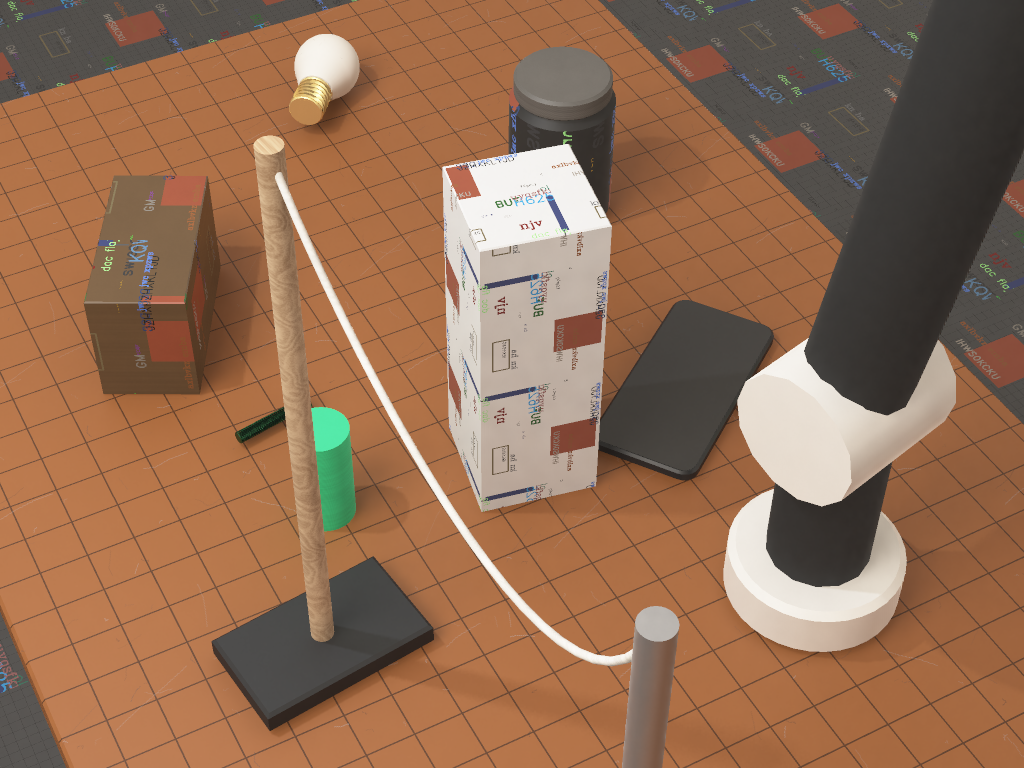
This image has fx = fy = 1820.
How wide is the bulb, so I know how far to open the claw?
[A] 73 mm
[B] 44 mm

B

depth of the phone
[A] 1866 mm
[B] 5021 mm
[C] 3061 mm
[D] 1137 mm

D

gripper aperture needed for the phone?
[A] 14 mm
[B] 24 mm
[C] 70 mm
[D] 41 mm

C

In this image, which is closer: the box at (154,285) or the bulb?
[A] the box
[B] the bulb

A

